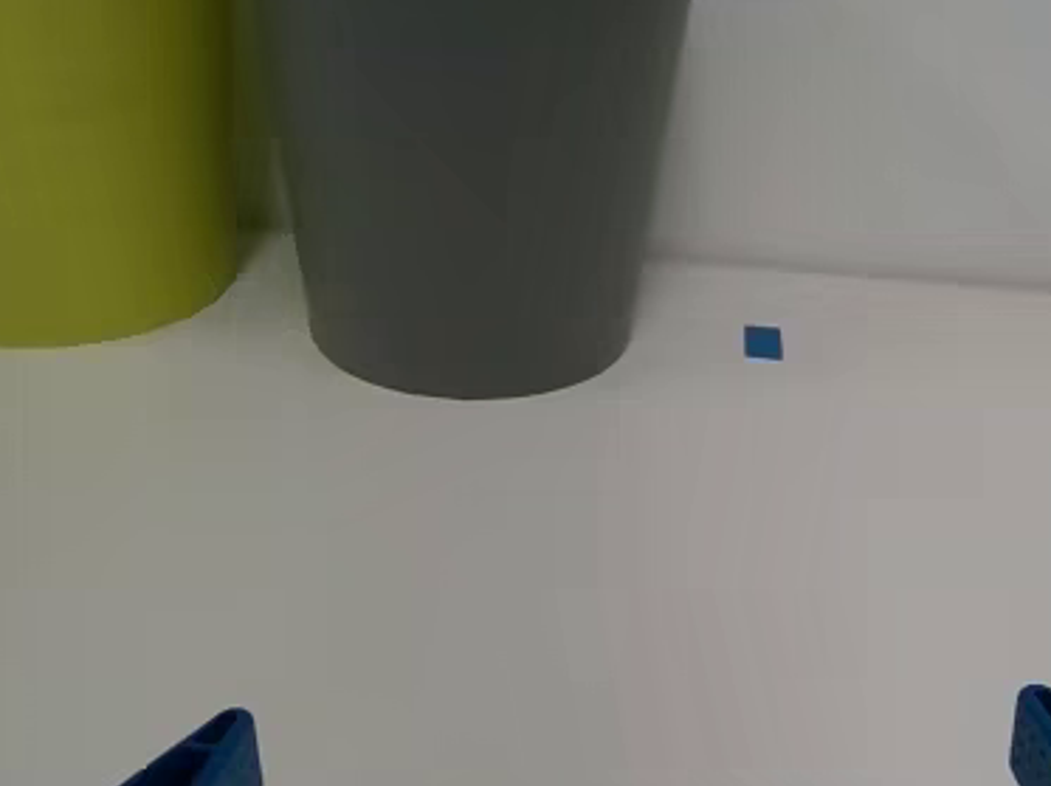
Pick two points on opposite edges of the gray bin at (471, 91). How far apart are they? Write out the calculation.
True size: about 16.1 cm
Opposite edges: (278, 97), (662, 127)
Size in pixels = sqrt((662 - 278)^2 + (127 - 97)^2) = 385 px
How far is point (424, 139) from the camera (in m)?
0.430
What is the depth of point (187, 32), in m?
0.481
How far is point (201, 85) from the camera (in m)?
0.501
